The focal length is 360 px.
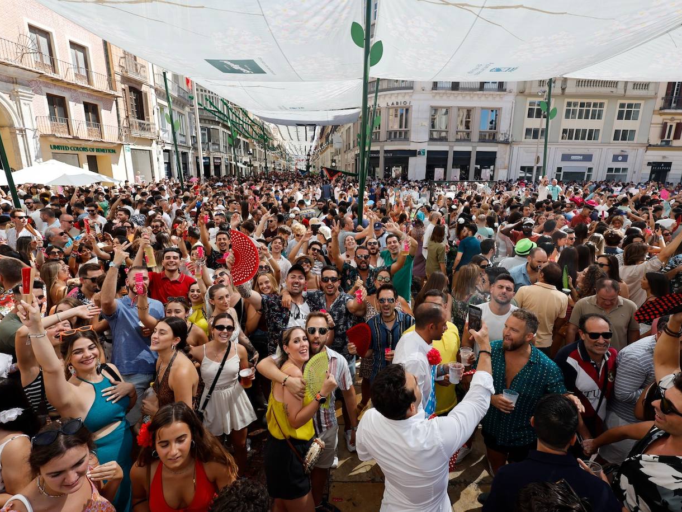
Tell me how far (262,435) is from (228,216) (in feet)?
23.3

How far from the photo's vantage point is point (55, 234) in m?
6.29

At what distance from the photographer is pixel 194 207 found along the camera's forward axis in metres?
11.7

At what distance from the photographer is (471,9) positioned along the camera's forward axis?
3.95m

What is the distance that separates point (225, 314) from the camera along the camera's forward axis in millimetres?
3208

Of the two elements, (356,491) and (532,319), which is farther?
(356,491)

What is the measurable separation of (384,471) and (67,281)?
4.10 metres

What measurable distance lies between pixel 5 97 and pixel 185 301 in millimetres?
20281

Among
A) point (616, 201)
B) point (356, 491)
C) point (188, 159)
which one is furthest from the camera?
point (188, 159)

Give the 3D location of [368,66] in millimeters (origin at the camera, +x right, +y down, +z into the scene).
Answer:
(411, -2810, 5310)

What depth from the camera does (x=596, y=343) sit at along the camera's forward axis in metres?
2.75

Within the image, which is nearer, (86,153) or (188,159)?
(86,153)

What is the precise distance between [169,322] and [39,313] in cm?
84

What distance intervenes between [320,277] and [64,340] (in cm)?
271

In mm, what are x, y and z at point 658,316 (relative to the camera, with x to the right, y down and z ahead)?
(2196, 421, 2461)

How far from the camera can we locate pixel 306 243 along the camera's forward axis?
580 centimetres

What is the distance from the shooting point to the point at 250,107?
463 inches

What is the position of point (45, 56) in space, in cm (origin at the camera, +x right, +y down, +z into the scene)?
(-1578, -1063, 1924)

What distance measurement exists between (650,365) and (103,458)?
399 cm

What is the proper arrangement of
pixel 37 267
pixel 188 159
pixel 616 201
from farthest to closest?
pixel 188 159
pixel 616 201
pixel 37 267

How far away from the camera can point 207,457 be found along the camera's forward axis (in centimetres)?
219

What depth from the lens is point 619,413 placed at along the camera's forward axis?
9.12ft

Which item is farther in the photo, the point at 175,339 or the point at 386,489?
the point at 175,339
